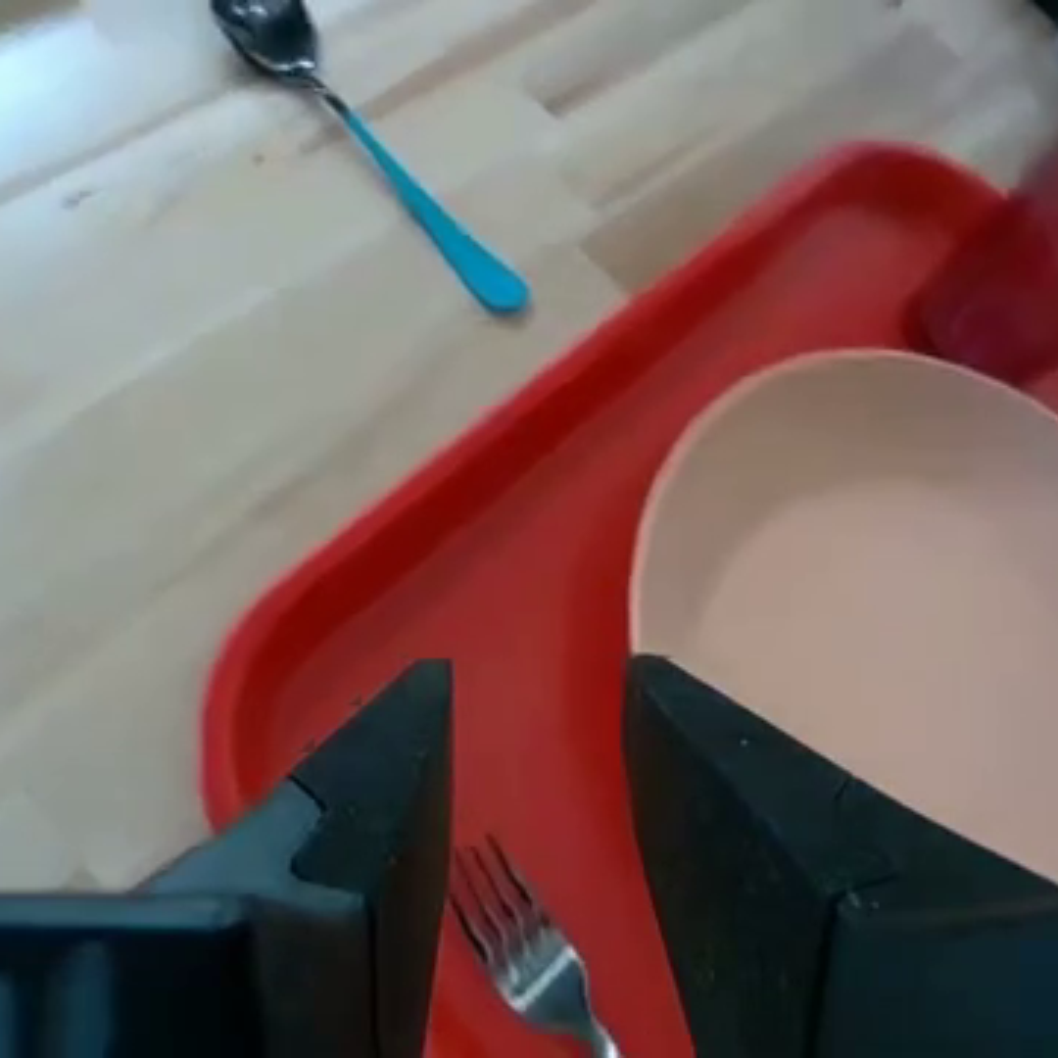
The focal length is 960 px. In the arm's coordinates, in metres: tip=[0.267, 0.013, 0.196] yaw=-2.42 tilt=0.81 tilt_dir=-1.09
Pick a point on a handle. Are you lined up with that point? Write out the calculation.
Handle: pixel (492, 280)
Going straight down, the gripper lands at: (335, 876)
Error right in the picture ≈ 0.050 m
Error up in the picture ≈ 0.232 m
Picture right, in the arm's axes = (cos(yaw), sin(yaw)) = (cos(-2.42), sin(-2.42)) = (-0.751, -0.661)
Picture up, in the arm's axes = (-sin(yaw), cos(yaw)) = (0.661, -0.751)
Move = error right * picture right + error up * picture up = 0.050 * (-0.751, -0.661) + 0.232 * (0.661, -0.751) = (0.116, -0.207) m
Goal = tip + move = (0.267, 0.013) + (0.116, -0.207) = (0.383, -0.194) m
Length of the move = sqrt(0.116^2 + (-0.207)^2) = 0.237 m
Lined up (within 0.02 m)? 0.237 >= 0.02, so no
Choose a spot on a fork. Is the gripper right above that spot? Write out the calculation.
Fork: pixel (530, 959)
Going straight down, the gripper lands at: (335, 876)
Error right in the picture ≈ 0.061 m
Error up in the picture ≈ -0.023 m
Picture right, in the arm's axes = (cos(yaw), sin(yaw)) = (cos(-2.42), sin(-2.42)) = (-0.751, -0.661)
Picture up, in the arm's axes = (-sin(yaw), cos(yaw)) = (0.661, -0.751)
Move = error right * picture right + error up * picture up = 0.061 * (-0.751, -0.661) + (-0.023) * (0.661, -0.751) = (-0.061, -0.023) m
Goal = tip + move = (0.267, 0.013) + (-0.061, -0.023) = (0.206, -0.010) m
Length of the move = sqrt((-0.061)^2 + (-0.023)^2) = 0.065 m
Lined up (within 0.02 m)? 0.065 >= 0.02, so no
